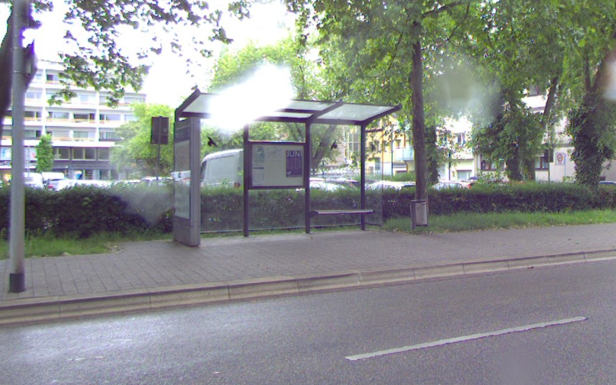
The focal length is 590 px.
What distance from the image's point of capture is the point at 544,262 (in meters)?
10.0

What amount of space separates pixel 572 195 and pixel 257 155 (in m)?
12.7

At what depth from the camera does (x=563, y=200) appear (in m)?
20.0

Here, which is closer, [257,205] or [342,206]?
[342,206]

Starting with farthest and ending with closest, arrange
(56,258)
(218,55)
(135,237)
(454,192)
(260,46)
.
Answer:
(218,55) > (260,46) > (454,192) > (135,237) > (56,258)

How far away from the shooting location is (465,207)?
59.5 feet

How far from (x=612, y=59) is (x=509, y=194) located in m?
6.70

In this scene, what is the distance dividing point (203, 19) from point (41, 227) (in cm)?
570

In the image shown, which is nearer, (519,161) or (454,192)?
(454,192)

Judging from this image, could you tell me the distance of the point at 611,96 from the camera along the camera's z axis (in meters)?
19.4

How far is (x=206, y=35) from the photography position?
14288 mm

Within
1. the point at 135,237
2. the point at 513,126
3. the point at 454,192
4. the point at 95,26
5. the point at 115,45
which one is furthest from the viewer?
the point at 513,126

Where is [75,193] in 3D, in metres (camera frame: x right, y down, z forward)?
(-4.98, 0.00, 13.15)

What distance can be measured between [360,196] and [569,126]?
34.7 feet

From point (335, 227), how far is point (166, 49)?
18.7 ft

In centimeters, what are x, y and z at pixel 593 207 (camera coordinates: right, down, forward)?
(892, 45, 1766)

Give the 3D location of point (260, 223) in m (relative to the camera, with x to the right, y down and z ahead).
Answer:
(-1.17, 0.73, 15.21)

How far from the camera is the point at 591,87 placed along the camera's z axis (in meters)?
20.1

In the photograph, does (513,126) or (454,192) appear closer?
(454,192)

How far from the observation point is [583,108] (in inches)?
788

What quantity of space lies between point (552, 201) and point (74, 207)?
591 inches

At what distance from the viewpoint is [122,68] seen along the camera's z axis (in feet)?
53.2

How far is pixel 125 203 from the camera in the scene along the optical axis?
44.9 ft
